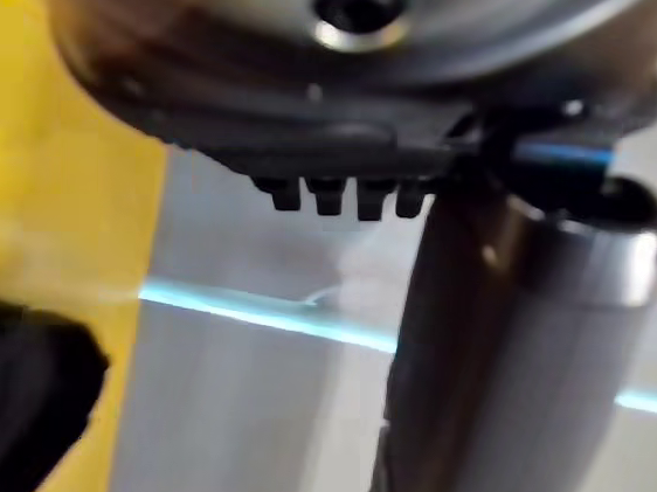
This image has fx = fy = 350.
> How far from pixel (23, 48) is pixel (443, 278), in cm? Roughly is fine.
24 cm or so.
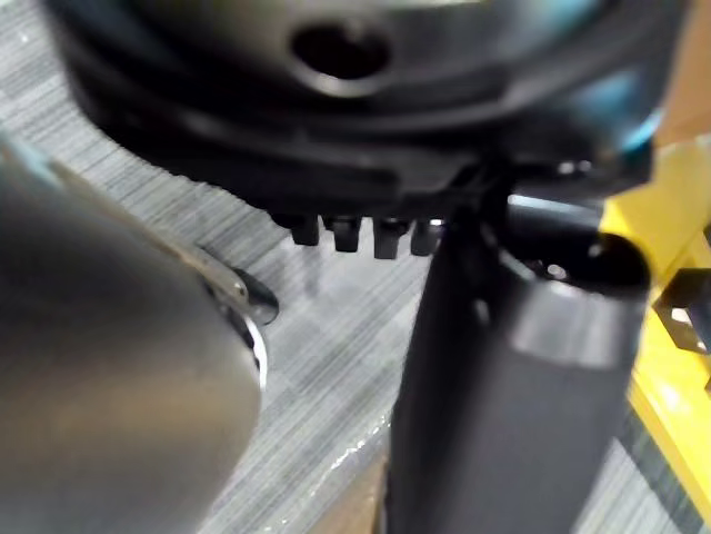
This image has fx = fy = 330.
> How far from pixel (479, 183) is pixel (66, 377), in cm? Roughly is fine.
10 cm or so.
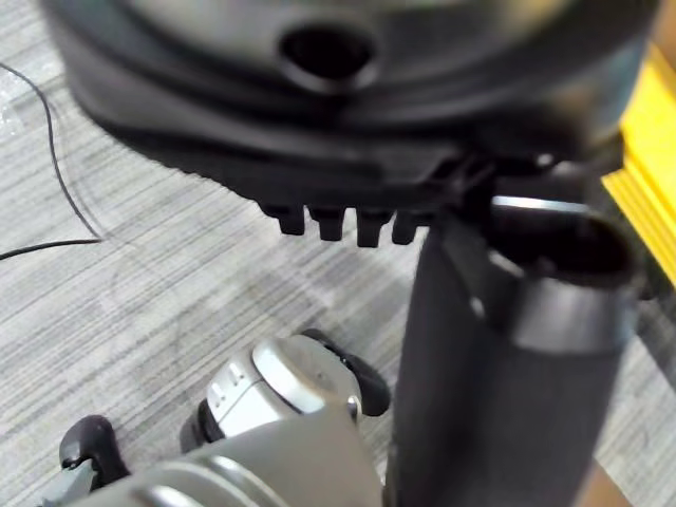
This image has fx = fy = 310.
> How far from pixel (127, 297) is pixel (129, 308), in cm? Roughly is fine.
2 cm or so.
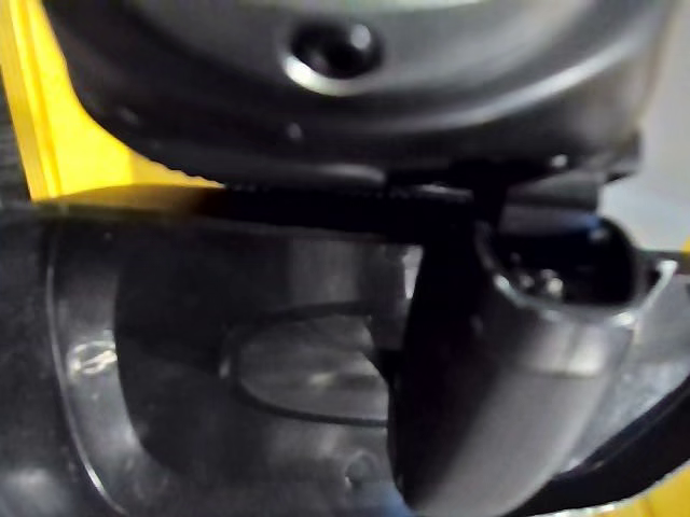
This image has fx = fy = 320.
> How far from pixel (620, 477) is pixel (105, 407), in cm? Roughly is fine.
23 cm or so.
